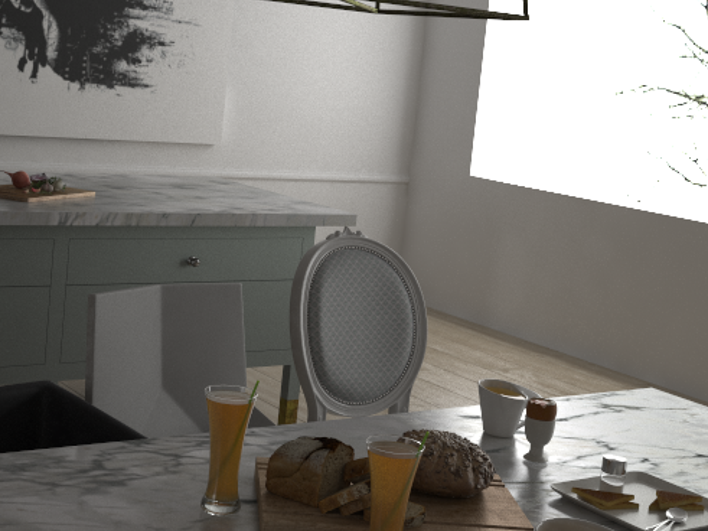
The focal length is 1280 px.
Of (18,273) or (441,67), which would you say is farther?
(441,67)

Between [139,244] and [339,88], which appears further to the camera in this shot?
[339,88]

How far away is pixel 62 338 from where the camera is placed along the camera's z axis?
11.6 ft

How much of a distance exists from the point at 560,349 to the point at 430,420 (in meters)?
3.56

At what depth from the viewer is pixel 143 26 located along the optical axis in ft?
17.9

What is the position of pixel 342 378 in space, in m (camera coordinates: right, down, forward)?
(-0.03, 0.24, 2.74)

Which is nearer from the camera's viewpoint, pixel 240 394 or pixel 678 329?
pixel 240 394

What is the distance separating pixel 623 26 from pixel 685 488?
4.21 m

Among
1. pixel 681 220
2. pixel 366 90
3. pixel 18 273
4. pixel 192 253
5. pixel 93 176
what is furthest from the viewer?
pixel 366 90

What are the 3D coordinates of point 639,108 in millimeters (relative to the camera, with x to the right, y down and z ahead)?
(1302, -717, 5885)

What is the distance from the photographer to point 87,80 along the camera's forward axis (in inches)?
211

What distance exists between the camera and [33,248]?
342 cm

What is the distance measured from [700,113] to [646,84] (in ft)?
1.08

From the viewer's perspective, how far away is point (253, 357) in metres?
3.92

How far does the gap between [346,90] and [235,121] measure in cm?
64

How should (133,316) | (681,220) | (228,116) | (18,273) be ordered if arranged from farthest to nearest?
(228,116), (681,220), (18,273), (133,316)

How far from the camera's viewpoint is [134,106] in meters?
5.52

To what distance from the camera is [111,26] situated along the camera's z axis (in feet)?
17.7

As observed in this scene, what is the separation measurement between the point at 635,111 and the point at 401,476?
464 cm

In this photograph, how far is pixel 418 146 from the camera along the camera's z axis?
650 cm

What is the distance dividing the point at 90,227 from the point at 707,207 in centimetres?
308

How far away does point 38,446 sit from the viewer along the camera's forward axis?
2205 millimetres

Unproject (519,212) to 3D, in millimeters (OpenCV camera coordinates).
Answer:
(762, -245, 5934)
